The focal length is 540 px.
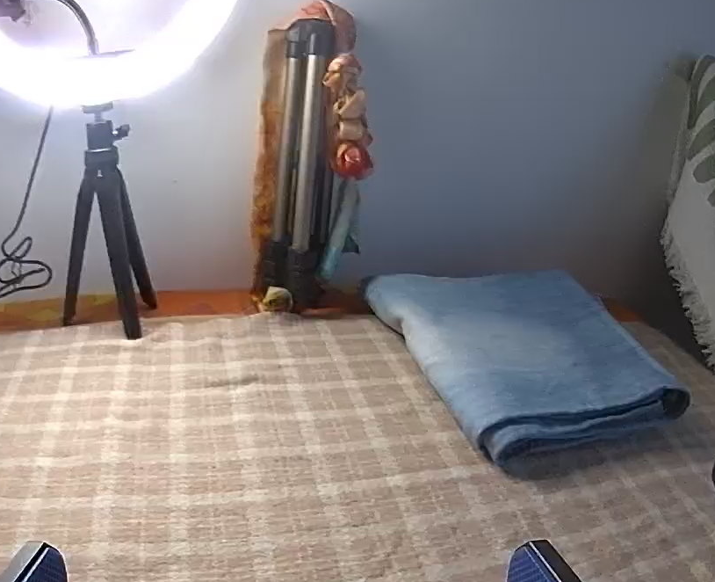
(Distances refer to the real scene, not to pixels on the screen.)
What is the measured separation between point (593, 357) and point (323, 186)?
29.7 centimetres

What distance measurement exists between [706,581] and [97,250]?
0.580 metres

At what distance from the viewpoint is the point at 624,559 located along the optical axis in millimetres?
282

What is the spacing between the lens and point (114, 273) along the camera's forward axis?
450mm

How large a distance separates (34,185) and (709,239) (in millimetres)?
782

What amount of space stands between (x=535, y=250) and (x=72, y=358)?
1.771 feet

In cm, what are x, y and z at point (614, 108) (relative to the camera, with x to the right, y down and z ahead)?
(32.6, -24.1, 60.6)

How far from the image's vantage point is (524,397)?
1.228 feet

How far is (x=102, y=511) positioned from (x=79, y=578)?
0.051m

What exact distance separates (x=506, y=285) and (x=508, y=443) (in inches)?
10.29

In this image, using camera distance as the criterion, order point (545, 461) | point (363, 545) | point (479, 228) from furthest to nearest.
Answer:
point (479, 228) > point (545, 461) > point (363, 545)

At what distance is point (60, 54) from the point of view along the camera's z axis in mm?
393

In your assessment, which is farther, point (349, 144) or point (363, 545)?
point (349, 144)

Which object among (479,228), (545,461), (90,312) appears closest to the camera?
(545,461)

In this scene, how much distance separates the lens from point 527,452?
369 millimetres

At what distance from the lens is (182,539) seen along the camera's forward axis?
0.259m

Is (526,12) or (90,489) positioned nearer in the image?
(90,489)

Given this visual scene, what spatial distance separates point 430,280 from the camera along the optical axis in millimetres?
552

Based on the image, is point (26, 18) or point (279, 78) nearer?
point (26, 18)

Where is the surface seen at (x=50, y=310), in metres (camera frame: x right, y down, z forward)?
(-0.305, 0.010, 0.481)

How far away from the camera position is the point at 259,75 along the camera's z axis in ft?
1.639

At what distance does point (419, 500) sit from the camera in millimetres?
312

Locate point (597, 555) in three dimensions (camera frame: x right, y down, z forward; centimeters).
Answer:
(15.5, 15.4, 28.4)
